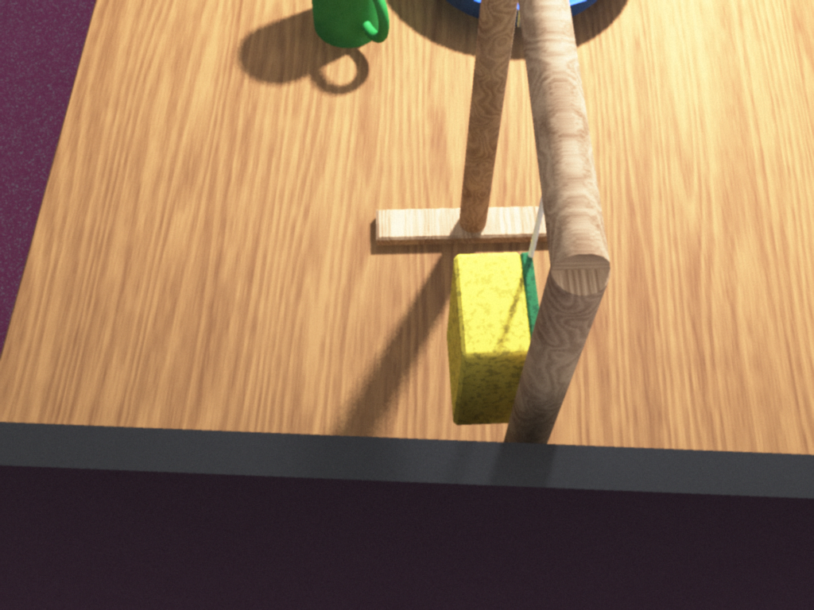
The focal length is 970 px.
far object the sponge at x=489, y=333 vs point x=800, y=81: point x=800, y=81
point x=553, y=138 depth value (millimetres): 389
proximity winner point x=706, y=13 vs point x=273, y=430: point x=273, y=430
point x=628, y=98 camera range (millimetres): 887
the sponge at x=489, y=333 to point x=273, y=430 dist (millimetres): 303
